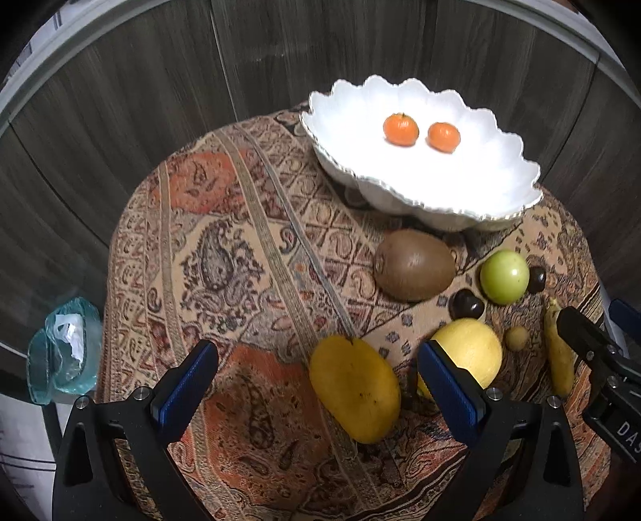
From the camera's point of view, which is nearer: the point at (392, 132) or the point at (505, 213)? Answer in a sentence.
The point at (505, 213) is in front.
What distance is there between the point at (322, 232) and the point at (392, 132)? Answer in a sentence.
It comes to 16.9 centimetres.
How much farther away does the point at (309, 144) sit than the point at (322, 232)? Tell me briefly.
6.7 centimetres.
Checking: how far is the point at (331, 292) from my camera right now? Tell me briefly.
Close to 19.7 centimetres.
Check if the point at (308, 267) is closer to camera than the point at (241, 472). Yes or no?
No.
